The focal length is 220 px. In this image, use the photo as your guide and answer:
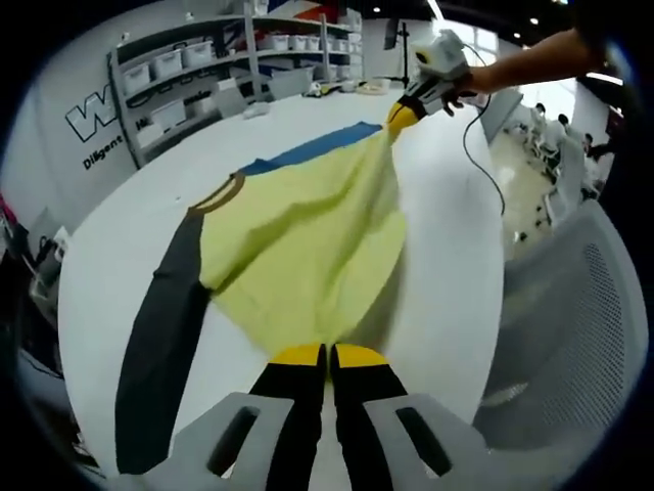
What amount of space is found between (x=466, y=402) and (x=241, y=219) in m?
0.360

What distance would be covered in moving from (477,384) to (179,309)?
0.331 metres

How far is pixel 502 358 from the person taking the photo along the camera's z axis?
14.9cm

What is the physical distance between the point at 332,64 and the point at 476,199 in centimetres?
414.1

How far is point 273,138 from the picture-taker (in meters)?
0.559

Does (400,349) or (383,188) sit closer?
(400,349)

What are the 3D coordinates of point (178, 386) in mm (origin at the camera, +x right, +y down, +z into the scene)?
(-157, 145, 145)

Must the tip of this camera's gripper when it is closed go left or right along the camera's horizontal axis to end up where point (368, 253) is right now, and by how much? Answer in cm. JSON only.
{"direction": "right", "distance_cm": 4.2}

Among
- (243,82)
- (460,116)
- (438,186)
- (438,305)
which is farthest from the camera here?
(243,82)

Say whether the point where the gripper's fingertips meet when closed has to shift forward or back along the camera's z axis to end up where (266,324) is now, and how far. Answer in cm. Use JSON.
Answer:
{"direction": "forward", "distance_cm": 6.8}

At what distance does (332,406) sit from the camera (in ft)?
0.470

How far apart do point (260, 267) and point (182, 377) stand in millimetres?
158

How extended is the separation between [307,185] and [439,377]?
0.322 meters

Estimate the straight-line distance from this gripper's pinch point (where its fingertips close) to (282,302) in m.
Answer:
0.093

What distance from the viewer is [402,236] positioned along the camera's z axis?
24.2 cm

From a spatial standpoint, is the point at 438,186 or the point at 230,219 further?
the point at 438,186

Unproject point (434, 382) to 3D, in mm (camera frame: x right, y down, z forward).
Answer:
(92, 122, 149)

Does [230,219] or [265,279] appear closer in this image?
[265,279]

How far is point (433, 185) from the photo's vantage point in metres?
0.350

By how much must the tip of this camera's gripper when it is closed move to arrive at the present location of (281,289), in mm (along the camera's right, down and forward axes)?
(-48, -4, 91)

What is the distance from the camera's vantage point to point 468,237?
0.262 m

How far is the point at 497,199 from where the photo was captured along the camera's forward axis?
321 mm

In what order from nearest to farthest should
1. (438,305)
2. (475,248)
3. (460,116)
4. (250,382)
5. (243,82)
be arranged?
(250,382) < (438,305) < (475,248) < (460,116) < (243,82)

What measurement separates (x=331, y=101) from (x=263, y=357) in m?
1.113

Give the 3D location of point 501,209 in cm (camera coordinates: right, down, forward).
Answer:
(30.9, -6.5, 30.2)

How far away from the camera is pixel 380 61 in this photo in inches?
136.02

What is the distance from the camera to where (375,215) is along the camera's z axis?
26.9cm
